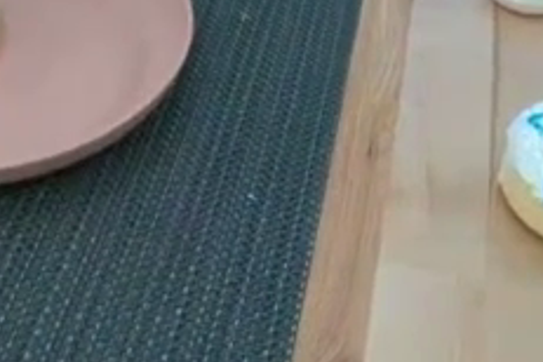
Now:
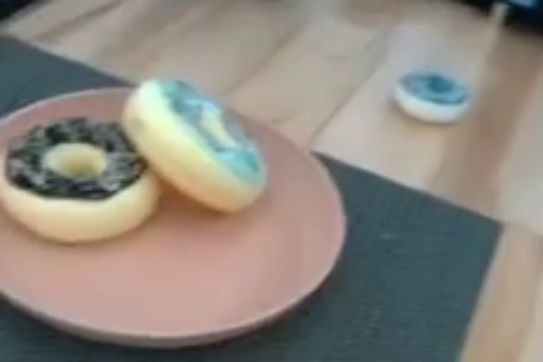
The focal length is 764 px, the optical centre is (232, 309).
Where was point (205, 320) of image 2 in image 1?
[66, 143]
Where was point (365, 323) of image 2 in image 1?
[236, 109]
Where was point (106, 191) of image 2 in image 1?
out of view
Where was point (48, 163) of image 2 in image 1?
out of view
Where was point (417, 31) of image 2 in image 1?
out of view
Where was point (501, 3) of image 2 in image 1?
out of view
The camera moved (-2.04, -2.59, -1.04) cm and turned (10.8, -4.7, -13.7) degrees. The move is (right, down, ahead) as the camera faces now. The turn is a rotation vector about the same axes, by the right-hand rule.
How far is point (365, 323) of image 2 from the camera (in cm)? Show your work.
Same point in image 1: (236, 109)
Lens distortion: small
Without the rotation = (236, 109) rotated by (-10.8, 4.7, 13.7) degrees = (327, 269)
Parallax in y = 269 - 323 = -54 px
Pixels from centre = 269 - 309 = -40 px
Depth = (focal length * move down - pixels from centre * move ahead) / parallax = (764 * (-2.59) - (-40) * (-1.04)) / (-54) = (-1978.76 - 41.6) / (-54) = -2020.36 / (-54) = 37.4 cm
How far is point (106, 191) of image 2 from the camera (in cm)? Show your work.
Same point in image 1: out of view, so can't triangulate
Estimated depth ~ 36.4 cm
